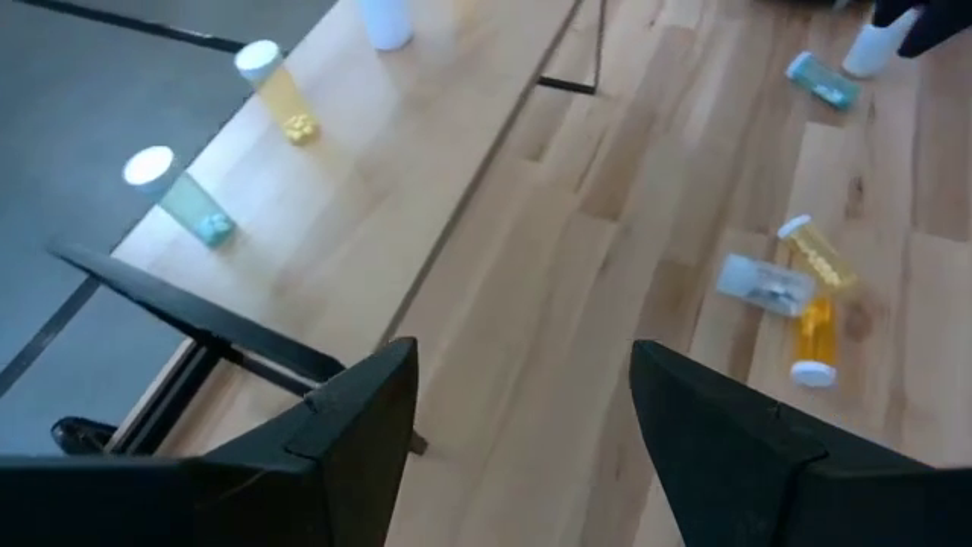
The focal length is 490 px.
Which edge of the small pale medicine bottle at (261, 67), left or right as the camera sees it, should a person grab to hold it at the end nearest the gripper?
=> right
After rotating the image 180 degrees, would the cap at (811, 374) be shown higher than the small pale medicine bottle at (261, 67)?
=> yes
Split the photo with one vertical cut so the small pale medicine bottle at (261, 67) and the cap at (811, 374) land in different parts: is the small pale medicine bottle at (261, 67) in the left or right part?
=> left
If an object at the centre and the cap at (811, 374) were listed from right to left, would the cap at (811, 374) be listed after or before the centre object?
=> before
